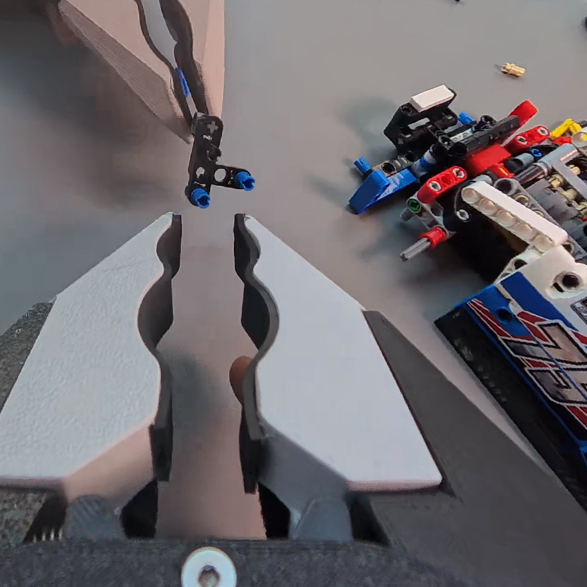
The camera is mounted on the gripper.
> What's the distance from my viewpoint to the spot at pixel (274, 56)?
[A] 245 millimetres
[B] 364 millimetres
A
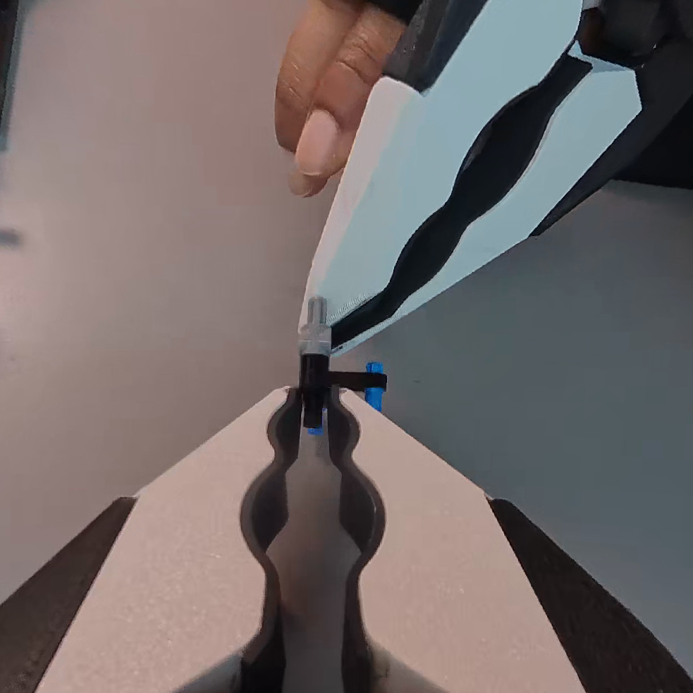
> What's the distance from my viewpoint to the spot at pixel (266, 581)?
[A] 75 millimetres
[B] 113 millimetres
A
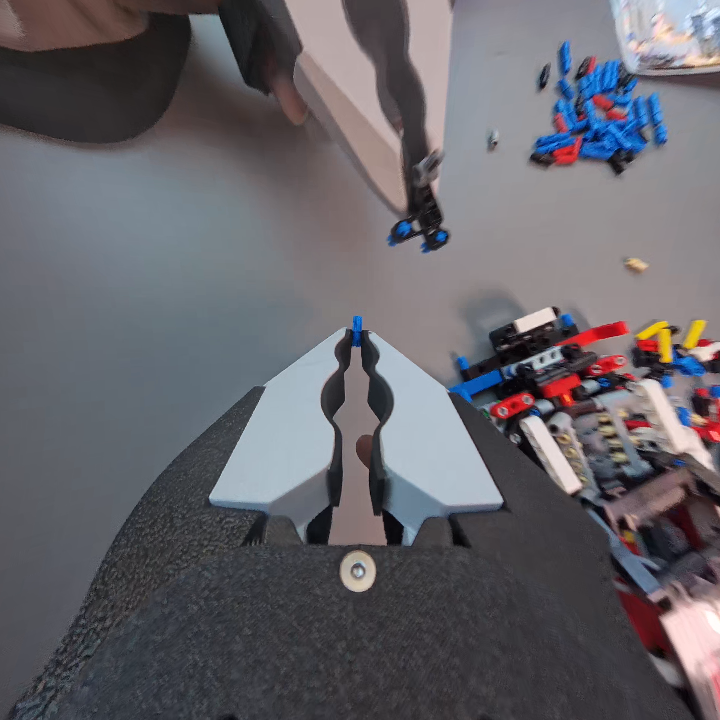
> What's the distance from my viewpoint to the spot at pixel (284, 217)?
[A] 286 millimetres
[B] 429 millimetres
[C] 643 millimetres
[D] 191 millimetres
D
